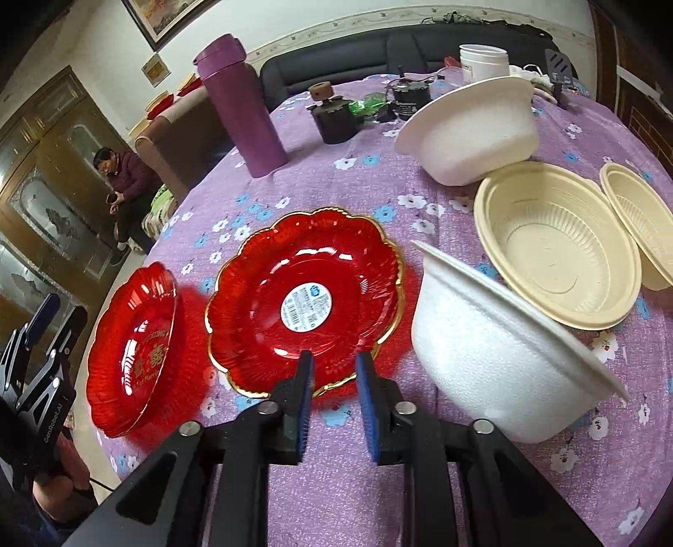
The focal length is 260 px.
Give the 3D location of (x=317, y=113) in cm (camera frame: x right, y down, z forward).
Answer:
(-2.1, -25.3, 30.7)

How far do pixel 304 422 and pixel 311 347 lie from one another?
4.45 inches

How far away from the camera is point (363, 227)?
20.0 centimetres

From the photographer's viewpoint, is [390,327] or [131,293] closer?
[390,327]

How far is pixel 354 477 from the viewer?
0.131m

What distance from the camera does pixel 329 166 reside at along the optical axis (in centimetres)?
30.3

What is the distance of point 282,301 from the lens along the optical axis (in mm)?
218

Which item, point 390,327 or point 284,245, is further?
point 284,245

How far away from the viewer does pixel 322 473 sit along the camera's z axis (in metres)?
0.139

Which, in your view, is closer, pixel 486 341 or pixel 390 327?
pixel 486 341

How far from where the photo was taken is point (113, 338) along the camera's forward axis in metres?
0.260

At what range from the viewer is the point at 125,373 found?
0.241 m

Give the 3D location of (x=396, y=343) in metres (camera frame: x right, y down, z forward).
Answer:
(0.044, 0.036, 0.170)

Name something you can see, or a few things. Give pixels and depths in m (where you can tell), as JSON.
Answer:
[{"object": "gold-rimmed red plate", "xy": [307, 294], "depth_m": 0.214}, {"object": "white jar", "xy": [483, 59]}, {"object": "purple flask", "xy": [239, 105], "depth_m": 0.260}, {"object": "white foam bowl", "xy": [483, 357], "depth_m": 0.069}, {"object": "purple flowered tablecloth", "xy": [336, 491], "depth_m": 0.129}]

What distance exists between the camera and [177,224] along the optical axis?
1.167ft

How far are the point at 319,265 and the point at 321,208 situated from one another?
0.050 meters

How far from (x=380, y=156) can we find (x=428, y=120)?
0.146 m

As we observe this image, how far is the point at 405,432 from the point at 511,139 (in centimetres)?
19.2
